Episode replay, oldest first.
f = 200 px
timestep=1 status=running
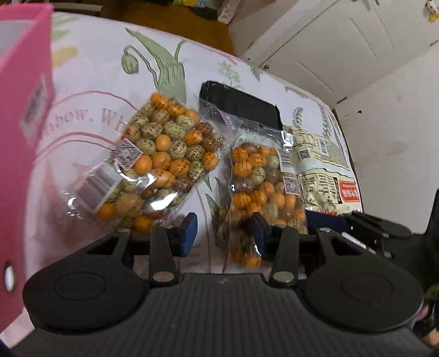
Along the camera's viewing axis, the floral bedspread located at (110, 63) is 0.189 meters out.
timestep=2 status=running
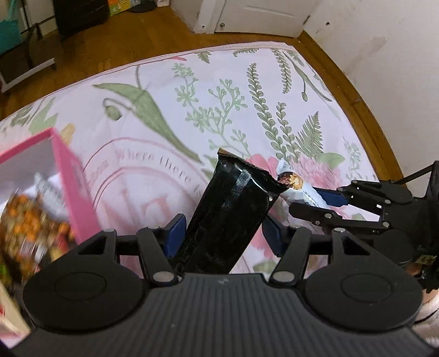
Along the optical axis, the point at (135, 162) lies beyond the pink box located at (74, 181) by 0.091 meters.
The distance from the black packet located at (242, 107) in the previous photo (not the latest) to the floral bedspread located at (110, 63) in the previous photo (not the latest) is 0.175 meters.
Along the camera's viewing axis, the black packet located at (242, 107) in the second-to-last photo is 0.255 meters out.
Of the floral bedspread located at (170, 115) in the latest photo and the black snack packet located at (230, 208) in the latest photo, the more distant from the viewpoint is the floral bedspread.
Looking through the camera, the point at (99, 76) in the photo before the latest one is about 0.178 meters away.
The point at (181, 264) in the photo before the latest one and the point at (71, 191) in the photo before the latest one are 0.114 meters apart.
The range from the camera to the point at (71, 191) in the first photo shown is 0.135 meters.
